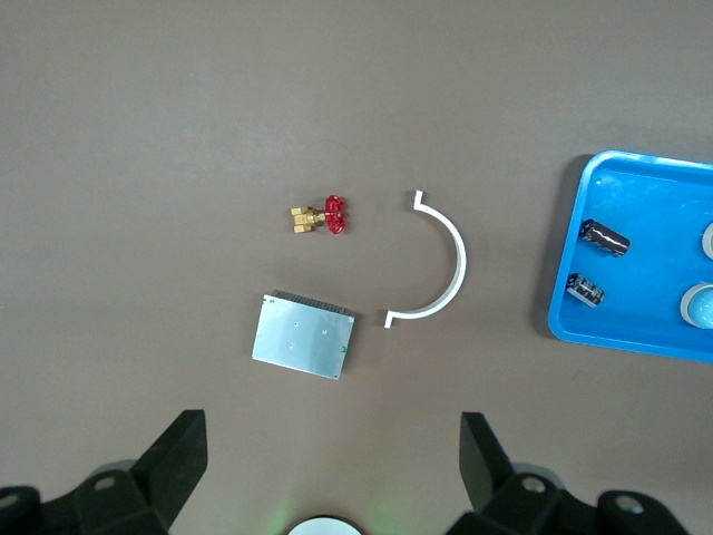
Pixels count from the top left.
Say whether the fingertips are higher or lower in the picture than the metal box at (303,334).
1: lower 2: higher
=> 1
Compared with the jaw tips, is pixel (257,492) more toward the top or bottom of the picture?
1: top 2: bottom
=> 2
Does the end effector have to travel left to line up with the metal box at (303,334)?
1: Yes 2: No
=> 1
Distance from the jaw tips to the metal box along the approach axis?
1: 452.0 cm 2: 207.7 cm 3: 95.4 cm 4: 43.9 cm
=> 4
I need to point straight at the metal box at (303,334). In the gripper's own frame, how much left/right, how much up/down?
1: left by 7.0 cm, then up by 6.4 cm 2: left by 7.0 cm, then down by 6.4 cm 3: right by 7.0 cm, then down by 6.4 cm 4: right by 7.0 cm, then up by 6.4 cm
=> 2
